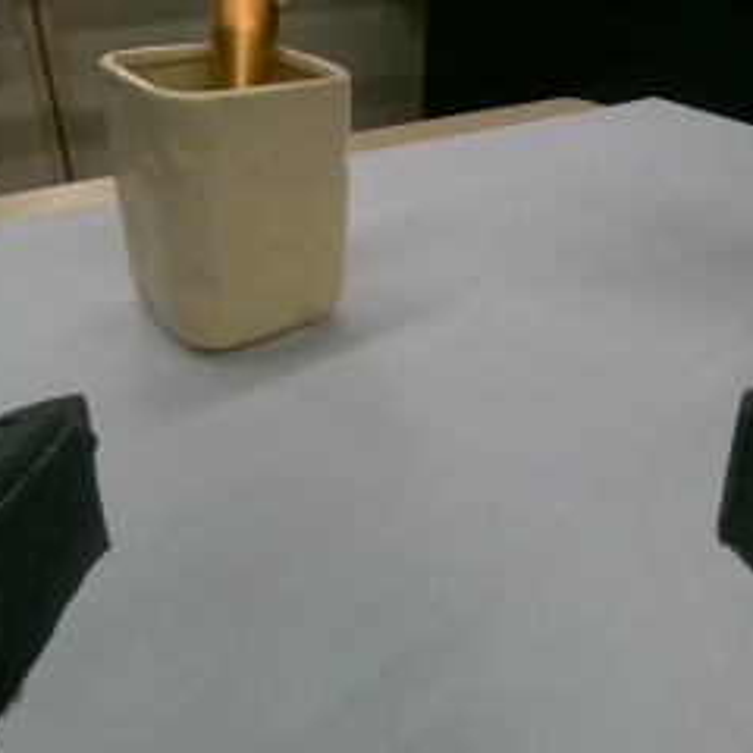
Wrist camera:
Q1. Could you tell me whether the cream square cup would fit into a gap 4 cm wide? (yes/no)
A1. no

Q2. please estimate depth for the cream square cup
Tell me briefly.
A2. About 24.1 cm.

